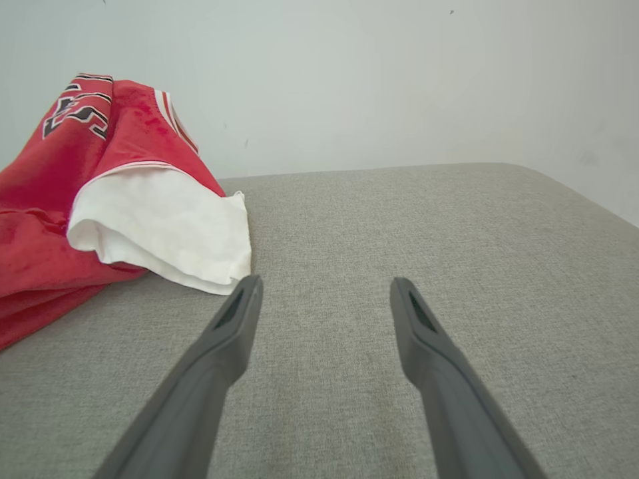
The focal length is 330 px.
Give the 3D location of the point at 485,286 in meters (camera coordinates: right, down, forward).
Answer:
(0.117, 0.033, 0.227)

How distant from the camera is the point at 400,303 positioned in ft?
0.310

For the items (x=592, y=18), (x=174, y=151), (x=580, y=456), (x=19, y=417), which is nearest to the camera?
(x=580, y=456)

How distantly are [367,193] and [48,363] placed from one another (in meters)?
0.298

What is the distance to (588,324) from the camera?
197mm

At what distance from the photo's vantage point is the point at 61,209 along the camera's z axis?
23.5 centimetres

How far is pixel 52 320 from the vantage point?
0.701 feet

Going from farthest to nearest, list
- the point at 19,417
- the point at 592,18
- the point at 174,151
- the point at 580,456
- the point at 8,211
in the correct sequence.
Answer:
1. the point at 592,18
2. the point at 174,151
3. the point at 8,211
4. the point at 19,417
5. the point at 580,456

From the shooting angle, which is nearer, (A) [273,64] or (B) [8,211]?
(B) [8,211]

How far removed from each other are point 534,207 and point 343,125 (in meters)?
0.367

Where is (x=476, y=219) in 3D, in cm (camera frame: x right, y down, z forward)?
(14.6, -1.9, 30.2)

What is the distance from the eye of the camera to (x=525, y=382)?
6.73 inches

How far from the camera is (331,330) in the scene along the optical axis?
20.1 centimetres

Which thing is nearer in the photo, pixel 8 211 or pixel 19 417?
pixel 19 417

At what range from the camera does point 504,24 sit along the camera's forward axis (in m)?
0.518

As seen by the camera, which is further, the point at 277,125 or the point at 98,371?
the point at 277,125

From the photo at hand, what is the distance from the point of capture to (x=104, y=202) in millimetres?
204

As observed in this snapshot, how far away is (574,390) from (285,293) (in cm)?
17.4

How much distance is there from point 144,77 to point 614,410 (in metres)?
0.680

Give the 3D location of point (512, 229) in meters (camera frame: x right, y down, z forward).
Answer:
(0.173, -0.009, 0.288)

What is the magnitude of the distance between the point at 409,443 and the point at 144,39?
63.1 cm

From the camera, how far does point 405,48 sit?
53.1 centimetres

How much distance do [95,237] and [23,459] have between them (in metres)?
0.113
